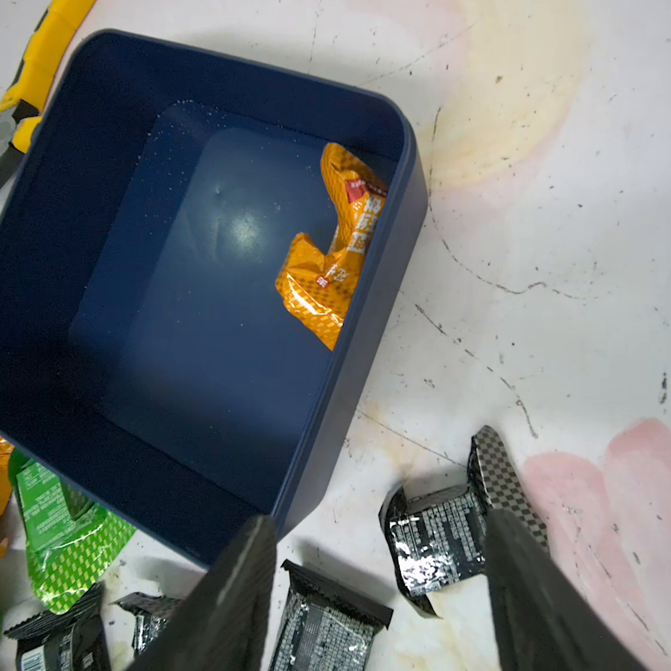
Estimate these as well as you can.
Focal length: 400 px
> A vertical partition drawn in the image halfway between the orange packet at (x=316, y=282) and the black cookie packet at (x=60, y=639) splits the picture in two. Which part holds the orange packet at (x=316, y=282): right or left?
Right
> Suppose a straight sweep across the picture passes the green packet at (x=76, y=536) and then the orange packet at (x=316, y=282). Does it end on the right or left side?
Right
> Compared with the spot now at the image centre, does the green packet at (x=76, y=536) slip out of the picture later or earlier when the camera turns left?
Later
